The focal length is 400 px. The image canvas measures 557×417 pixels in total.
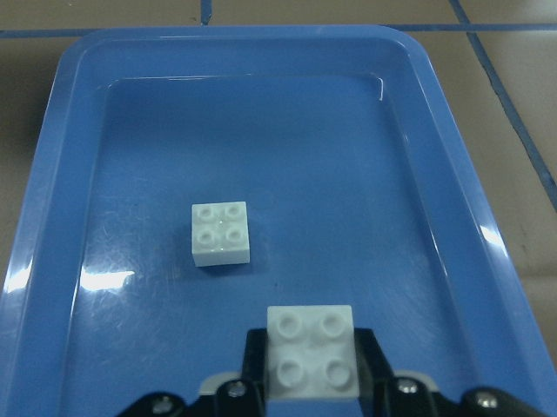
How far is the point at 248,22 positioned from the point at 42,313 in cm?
28.5

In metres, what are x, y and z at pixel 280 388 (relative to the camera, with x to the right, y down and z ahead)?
(-0.001, 0.062, 0.135)

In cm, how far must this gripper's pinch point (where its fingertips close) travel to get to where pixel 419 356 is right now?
9.0

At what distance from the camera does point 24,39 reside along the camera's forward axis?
0.33m

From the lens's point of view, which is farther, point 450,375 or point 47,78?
point 47,78

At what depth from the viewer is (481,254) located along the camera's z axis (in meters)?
0.22

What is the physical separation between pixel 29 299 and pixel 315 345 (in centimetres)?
14.7

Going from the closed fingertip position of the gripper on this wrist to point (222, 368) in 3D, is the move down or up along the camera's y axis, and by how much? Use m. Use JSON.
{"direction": "down", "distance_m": 0.025}

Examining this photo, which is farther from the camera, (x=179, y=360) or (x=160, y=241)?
(x=160, y=241)

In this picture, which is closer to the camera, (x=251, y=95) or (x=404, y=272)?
(x=404, y=272)

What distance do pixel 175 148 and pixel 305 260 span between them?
122 mm

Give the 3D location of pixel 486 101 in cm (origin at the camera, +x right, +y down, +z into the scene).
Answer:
(16.4, -8.5, 32.5)

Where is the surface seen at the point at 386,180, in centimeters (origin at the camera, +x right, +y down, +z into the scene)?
(7.1, -1.8, 27.8)

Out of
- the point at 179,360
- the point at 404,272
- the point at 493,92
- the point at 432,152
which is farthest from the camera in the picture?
the point at 493,92

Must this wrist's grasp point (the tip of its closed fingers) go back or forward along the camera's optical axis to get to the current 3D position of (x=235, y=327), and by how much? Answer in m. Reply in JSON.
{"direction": "forward", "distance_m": 0.062}

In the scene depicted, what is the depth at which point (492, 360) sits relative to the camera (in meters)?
0.21

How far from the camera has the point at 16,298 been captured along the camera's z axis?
0.19 meters

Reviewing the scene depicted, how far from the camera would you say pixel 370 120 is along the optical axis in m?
0.31

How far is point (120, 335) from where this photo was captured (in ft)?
0.71

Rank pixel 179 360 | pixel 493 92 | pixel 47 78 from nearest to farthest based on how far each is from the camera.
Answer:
pixel 179 360 < pixel 47 78 < pixel 493 92

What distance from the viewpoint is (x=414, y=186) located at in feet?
0.91

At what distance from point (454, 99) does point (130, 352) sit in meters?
0.30

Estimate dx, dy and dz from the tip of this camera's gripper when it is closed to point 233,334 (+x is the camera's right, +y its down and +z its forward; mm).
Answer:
(-38, 10, 60)

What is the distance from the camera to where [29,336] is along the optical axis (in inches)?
7.60

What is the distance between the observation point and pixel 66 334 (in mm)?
215

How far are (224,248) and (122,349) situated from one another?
7.5 centimetres

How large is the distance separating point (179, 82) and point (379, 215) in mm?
184
